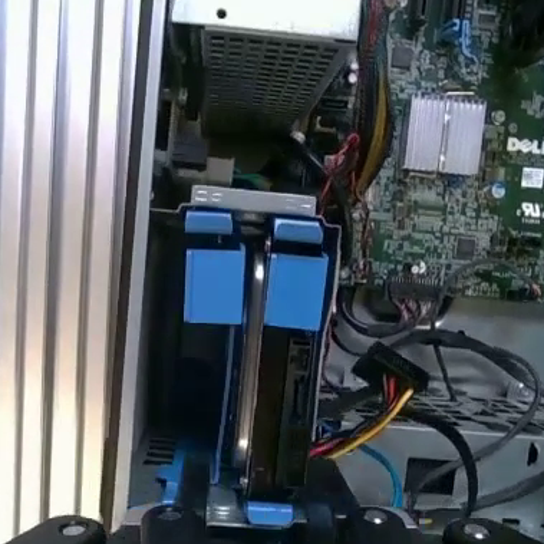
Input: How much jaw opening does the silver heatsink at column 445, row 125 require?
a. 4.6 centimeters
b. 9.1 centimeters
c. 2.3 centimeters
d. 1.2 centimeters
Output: a. 4.6 centimeters
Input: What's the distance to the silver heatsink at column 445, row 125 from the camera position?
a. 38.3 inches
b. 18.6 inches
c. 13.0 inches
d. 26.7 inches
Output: c. 13.0 inches
